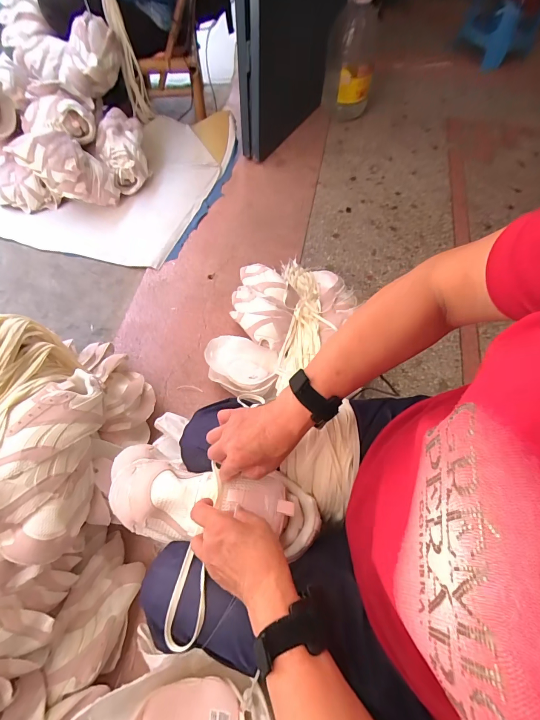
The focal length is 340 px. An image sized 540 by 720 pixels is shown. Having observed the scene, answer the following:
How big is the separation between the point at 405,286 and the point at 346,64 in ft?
5.475

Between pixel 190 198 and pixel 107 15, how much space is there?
628 mm

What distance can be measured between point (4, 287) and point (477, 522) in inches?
56.15

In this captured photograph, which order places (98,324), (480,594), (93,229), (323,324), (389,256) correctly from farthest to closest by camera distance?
(93,229), (389,256), (98,324), (323,324), (480,594)

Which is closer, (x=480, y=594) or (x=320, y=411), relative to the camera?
(x=480, y=594)

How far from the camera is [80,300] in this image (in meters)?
1.109

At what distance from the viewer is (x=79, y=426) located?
21.85 inches

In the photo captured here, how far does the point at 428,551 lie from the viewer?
20.4cm

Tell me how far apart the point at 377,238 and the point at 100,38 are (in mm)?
1179

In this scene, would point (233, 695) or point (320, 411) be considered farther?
point (233, 695)

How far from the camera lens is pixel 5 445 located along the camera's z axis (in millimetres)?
501

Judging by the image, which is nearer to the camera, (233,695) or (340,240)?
(233,695)

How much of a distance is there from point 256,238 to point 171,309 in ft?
1.439

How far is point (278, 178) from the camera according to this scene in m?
1.369

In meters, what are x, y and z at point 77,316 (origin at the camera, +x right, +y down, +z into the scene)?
(-0.626, -0.141, 1.093)

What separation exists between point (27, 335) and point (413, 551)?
65.5cm

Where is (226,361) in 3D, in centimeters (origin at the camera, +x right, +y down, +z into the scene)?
(-11.8, 0.3, 90.9)

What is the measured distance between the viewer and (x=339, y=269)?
1171 millimetres

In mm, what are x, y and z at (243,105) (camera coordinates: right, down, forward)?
(-97, -937, 1239)

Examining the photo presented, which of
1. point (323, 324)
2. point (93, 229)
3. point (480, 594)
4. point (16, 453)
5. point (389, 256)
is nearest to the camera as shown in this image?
point (480, 594)

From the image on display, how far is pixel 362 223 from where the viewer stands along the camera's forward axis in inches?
50.45

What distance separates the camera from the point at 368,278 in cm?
111.7

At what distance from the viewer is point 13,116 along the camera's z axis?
117.5 centimetres
